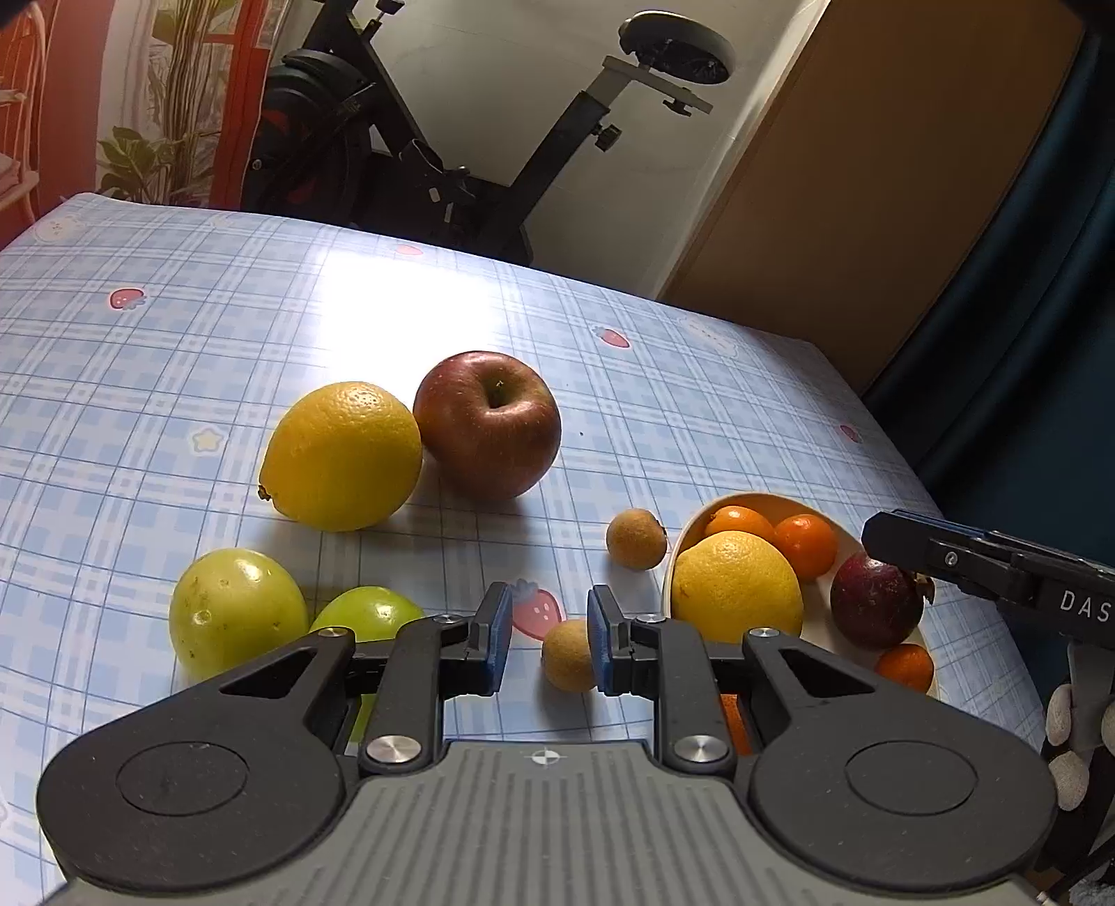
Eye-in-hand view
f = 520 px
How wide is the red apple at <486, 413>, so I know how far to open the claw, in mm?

54

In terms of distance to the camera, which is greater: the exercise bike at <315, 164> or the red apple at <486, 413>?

exercise bike

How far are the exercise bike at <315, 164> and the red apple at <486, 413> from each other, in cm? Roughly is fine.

101

